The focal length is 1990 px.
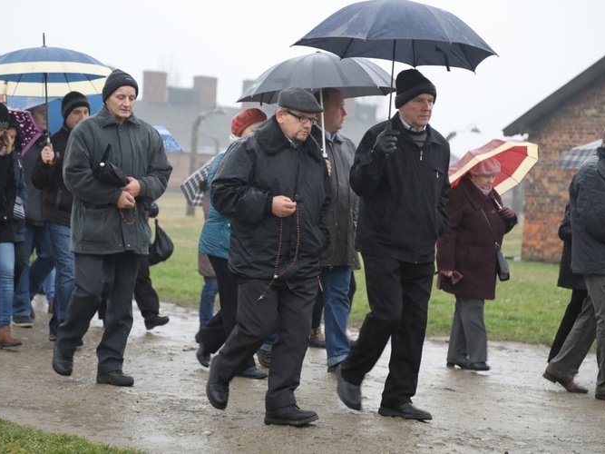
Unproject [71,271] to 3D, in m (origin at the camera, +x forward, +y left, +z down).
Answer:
(17.86, 2.08, 0.40)

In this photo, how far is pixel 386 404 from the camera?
12621 mm

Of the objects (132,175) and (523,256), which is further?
(523,256)

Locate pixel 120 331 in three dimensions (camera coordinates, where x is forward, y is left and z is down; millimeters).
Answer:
(14409, 1323, 761)

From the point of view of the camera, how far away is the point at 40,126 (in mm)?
20966

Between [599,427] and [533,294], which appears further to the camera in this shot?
[533,294]

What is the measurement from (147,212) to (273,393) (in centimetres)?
315

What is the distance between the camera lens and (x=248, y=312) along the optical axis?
39.1 feet

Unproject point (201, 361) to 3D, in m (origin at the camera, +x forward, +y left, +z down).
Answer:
(15.76, 0.80, 1.07)

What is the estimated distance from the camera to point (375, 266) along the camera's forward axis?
491 inches

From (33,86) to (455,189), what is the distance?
16.6ft

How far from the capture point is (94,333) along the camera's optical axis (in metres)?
19.3

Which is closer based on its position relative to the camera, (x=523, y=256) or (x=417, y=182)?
(x=417, y=182)

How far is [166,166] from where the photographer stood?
1463 cm

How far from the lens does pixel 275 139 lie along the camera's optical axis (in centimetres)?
1207

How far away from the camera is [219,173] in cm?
1220

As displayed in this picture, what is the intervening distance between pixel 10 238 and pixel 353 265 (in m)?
3.17

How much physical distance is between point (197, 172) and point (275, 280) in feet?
22.3

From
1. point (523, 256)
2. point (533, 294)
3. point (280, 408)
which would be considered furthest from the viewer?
point (523, 256)

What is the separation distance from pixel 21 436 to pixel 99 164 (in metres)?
3.64

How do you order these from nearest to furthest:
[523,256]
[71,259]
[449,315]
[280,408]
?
[280,408] → [71,259] → [449,315] → [523,256]

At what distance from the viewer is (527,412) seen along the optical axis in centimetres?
1354

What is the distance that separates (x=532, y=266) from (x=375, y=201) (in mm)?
29683
